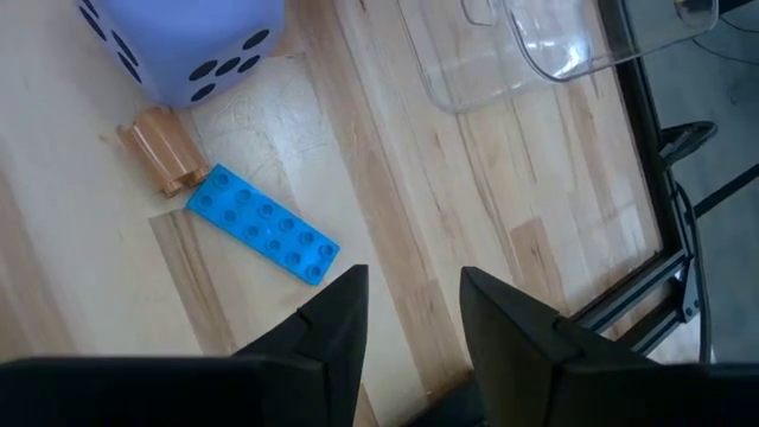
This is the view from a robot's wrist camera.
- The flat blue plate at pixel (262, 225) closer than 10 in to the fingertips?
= yes
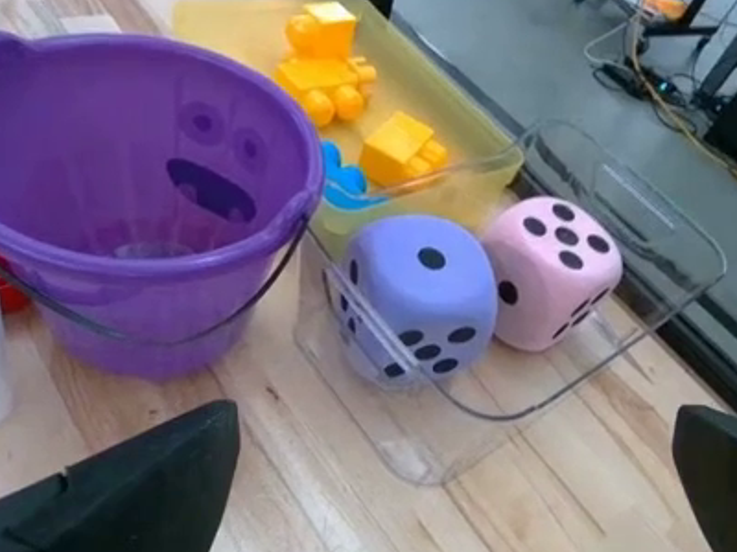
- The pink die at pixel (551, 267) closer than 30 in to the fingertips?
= yes
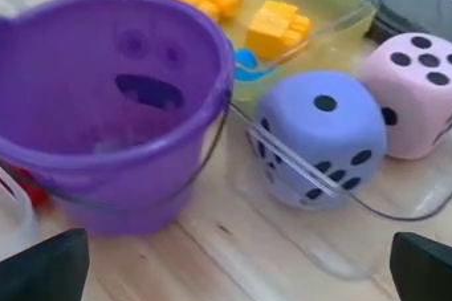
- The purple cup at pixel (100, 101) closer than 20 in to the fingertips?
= yes
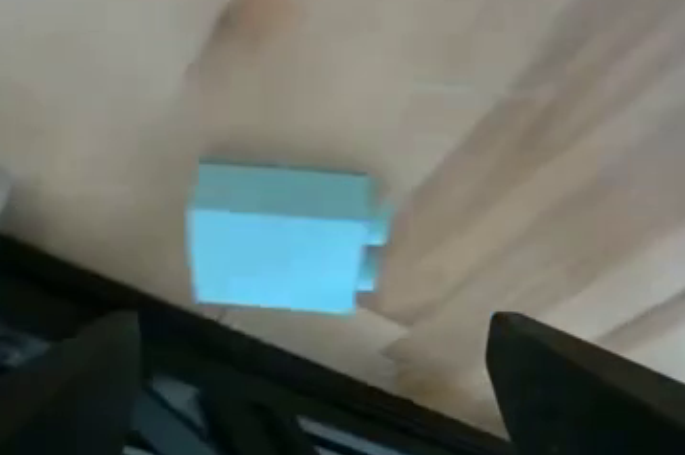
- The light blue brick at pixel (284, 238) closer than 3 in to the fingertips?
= yes
